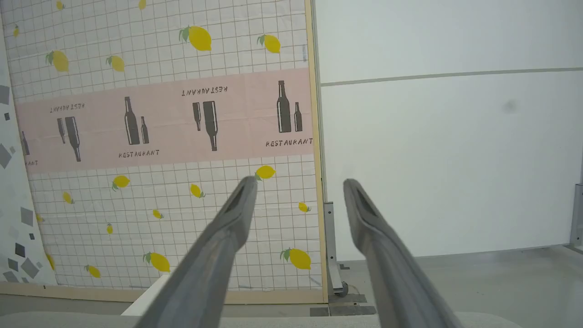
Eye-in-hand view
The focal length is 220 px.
true distance point 539,171 to point 447,77 - 58 cm
true distance point 302,75 to point 115,118 - 75 cm
true distance point 70,289 to point 63,292 - 5 cm
